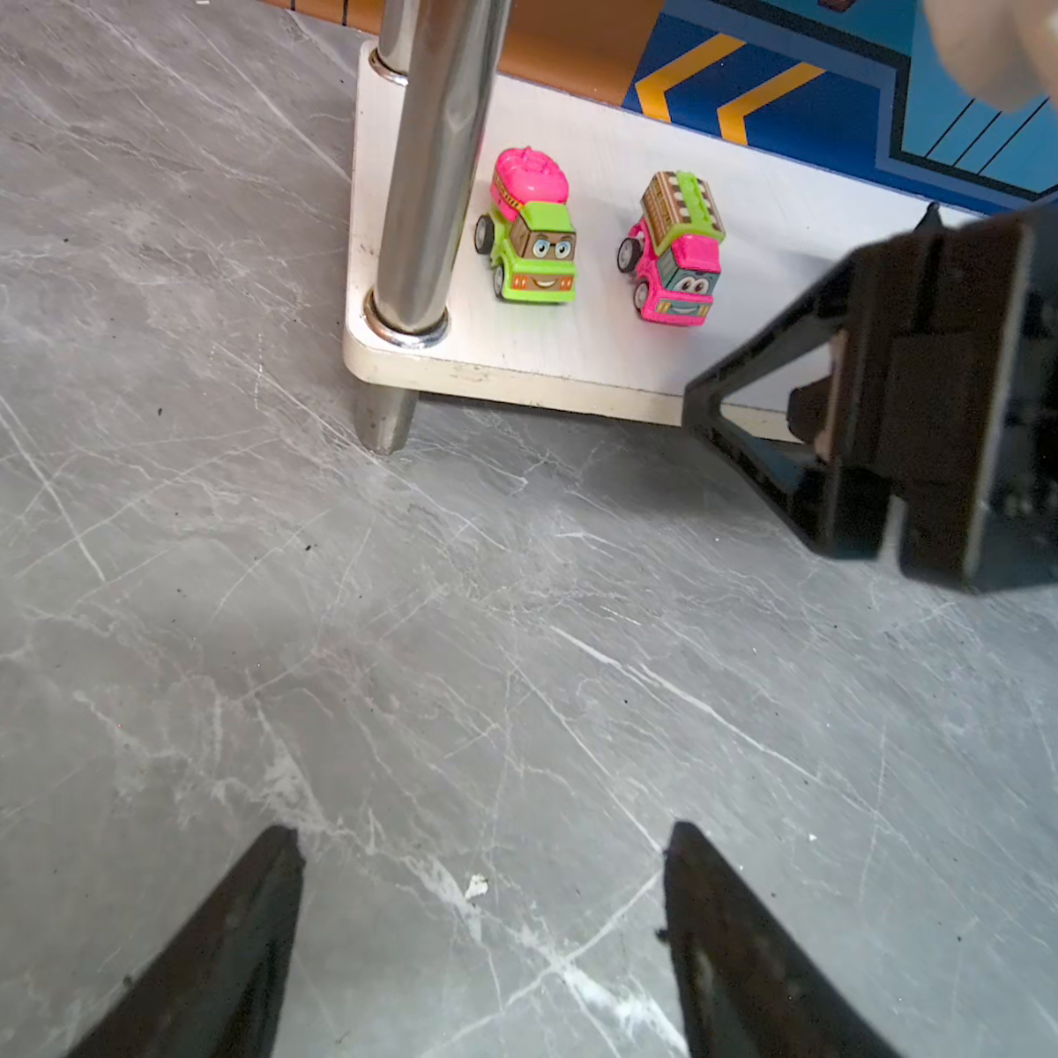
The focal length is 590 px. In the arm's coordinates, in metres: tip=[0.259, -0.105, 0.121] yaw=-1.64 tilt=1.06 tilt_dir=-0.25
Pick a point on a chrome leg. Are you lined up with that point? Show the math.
Chrome leg: pixel (427, 167)
Going straight down, the gripper lands at: (381, 888)
Gap right in the picture ≈ -0.021 m (measured in the arm's xy plane; from this camera angle, the point appears right of the landing spot)
Gap up in the picture ≈ 0.153 m
Picture right, in the arm's axes = (cos(yaw), sin(yaw)) = (cos(-1.64), sin(-1.64)) = (-0.069, -0.998)
Picture up, in the arm's axes = (-sin(yaw), cos(yaw)) = (0.998, -0.069)
Move = gap right × picture right + gap up × picture up = -0.021 × (-0.069, -0.998) + 0.153 × (0.998, -0.069) = (0.154, 0.010) m
New position = tip + move = (0.259, -0.105) + (0.154, 0.010) = (0.413, -0.095) m
Distance to move = √(0.154² + 0.010²) = 0.154 m
Lined up (within 0.02 m)? 0.154 ≥ 0.02, so no
